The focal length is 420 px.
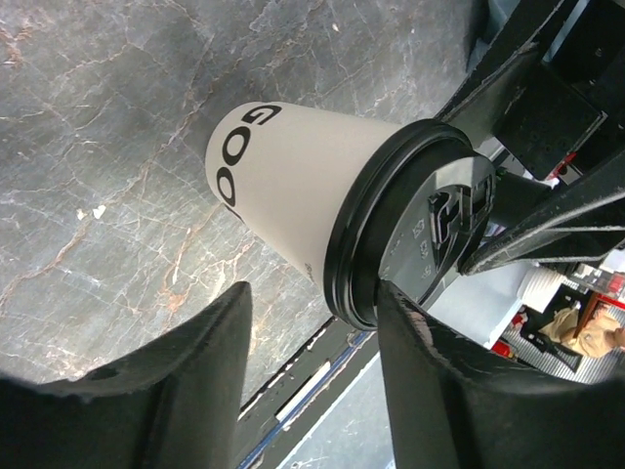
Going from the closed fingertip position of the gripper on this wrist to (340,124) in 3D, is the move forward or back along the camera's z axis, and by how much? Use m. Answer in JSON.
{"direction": "forward", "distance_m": 0.022}

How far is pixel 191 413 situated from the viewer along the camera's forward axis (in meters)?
0.076

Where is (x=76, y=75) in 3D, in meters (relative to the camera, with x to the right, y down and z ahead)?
(-0.090, -0.061, 0.161)

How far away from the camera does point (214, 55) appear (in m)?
0.198

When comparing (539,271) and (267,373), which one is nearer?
(267,373)

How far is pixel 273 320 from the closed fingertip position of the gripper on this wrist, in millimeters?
176

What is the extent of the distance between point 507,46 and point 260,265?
0.611 ft

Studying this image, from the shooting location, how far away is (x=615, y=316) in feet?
11.026

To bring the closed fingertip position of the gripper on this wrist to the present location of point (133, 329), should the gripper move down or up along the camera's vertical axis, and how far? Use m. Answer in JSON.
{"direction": "down", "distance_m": 0.032}

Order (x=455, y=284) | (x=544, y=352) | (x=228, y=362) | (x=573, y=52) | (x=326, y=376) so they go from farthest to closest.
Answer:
(x=544, y=352)
(x=455, y=284)
(x=326, y=376)
(x=573, y=52)
(x=228, y=362)

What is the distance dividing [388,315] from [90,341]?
0.167 metres

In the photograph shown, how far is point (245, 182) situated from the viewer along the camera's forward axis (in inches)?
7.23

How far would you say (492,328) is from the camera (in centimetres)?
86.3

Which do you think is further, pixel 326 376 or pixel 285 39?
pixel 326 376

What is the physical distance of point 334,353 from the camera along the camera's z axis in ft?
1.335

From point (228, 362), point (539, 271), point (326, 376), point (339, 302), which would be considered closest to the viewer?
point (228, 362)

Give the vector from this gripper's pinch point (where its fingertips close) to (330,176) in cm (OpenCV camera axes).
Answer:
(0.7, -4.0, 0.1)

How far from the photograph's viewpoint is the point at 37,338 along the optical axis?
0.193 m

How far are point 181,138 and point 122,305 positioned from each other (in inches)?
3.57

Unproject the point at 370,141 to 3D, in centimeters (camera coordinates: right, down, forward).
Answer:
(2.1, -3.3, 15.1)

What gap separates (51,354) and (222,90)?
0.494 ft

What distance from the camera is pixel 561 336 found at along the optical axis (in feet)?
11.637

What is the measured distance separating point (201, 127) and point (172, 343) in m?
0.142

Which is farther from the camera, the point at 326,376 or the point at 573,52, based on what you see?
the point at 326,376

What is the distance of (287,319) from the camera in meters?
0.329

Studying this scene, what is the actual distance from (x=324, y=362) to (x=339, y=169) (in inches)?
11.40

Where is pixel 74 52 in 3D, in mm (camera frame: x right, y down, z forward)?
(-89, -68, 158)
